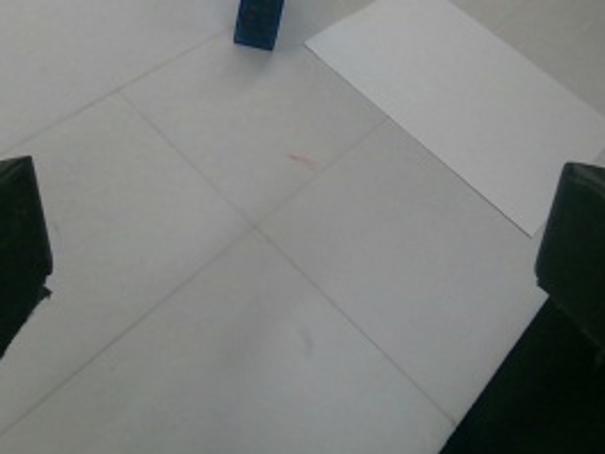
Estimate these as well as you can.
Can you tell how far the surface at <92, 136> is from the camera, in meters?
About 0.207 meters.
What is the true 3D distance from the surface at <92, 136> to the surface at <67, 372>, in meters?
About 0.100 meters.
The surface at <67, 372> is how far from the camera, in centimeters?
About 16.1 centimeters.
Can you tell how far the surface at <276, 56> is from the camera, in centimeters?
About 25.4 centimeters.
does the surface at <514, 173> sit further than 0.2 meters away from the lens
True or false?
True.
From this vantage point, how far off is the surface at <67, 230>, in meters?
About 0.184 meters.
